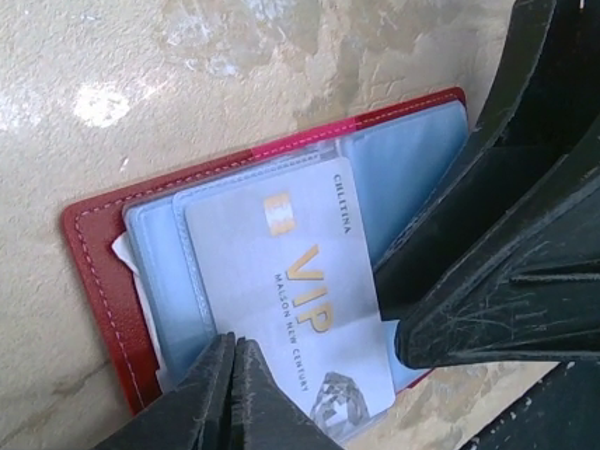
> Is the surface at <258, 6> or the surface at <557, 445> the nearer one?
surface at <258, 6>
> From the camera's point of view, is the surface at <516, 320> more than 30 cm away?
no
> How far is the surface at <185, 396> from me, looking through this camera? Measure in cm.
9.7
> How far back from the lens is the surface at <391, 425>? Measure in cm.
21.0
